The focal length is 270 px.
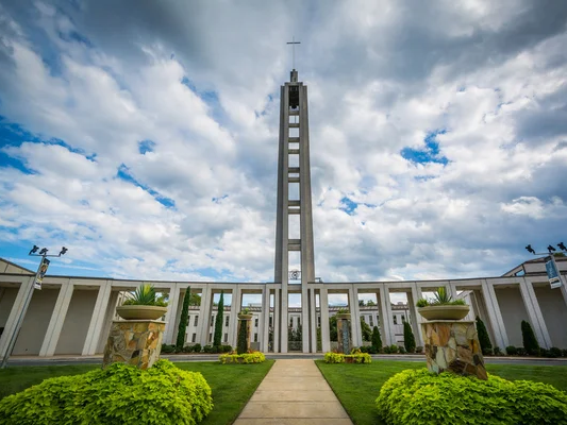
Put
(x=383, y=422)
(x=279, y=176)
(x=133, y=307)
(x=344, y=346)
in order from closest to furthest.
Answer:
(x=383, y=422) → (x=133, y=307) → (x=344, y=346) → (x=279, y=176)

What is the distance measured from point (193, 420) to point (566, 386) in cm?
1129

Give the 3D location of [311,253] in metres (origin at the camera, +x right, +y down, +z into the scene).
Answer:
(3.30, 4.80, 32.14)

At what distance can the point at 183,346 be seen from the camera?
89.9 feet

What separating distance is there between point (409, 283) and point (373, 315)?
39.3 metres

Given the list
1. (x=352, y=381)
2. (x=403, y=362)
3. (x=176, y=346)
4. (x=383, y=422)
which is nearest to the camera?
(x=383, y=422)

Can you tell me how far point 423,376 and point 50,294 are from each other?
36163mm

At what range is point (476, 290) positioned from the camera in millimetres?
28768

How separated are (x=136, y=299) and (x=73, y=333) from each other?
29299mm

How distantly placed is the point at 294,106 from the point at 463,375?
3865cm

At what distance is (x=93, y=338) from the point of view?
2584 cm

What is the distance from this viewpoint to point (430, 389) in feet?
15.9

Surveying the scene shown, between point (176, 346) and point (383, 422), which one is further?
point (176, 346)

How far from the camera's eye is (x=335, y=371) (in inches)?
506

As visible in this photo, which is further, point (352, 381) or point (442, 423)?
point (352, 381)

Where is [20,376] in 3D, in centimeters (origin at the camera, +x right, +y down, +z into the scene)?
(-1004, 630, 1098)

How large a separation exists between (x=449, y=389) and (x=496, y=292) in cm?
3049

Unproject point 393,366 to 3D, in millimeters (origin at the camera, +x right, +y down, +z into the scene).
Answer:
(5938, 8297, 14605)

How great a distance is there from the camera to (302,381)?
10174 mm

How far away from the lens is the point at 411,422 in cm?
446

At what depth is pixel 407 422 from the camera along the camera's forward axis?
455 cm

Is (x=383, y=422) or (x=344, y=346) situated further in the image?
(x=344, y=346)

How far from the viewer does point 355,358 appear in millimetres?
16840
